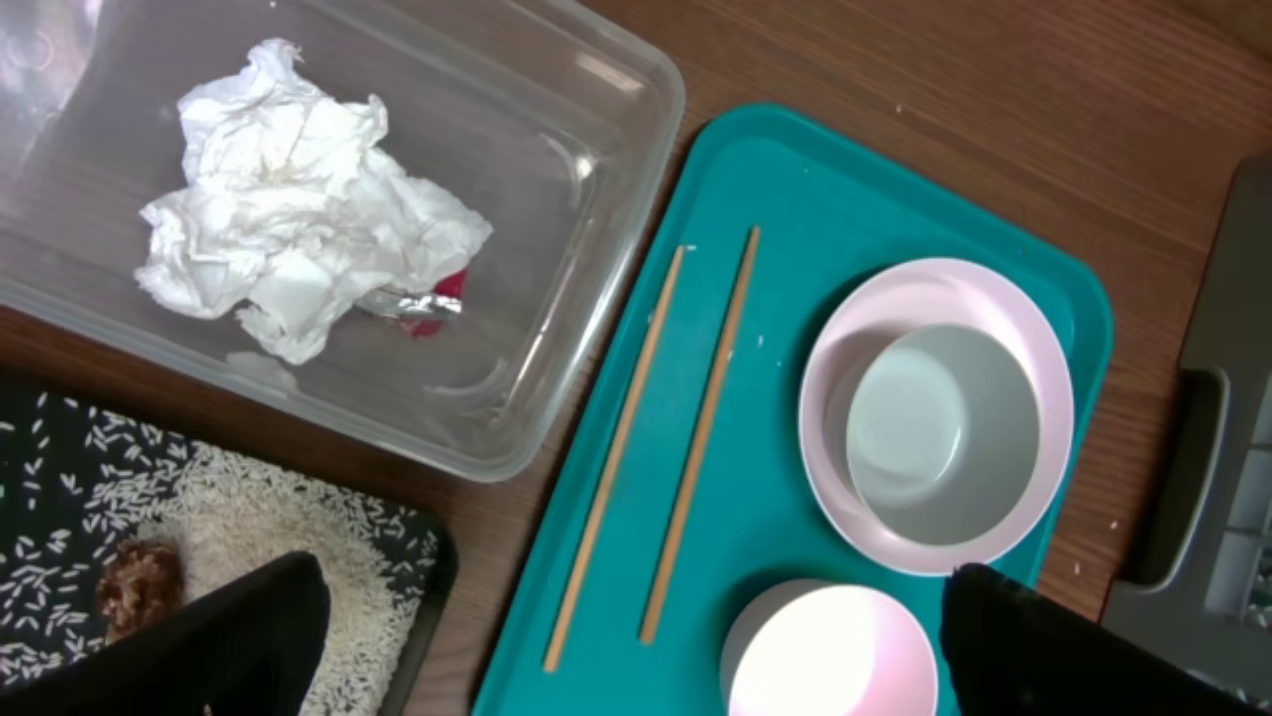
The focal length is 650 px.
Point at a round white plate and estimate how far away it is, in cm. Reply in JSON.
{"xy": [929, 291], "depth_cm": 38.9}
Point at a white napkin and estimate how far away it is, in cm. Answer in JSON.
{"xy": [303, 225], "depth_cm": 26.8}
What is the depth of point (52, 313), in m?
0.23
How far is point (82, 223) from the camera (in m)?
0.30
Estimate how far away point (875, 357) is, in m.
0.36
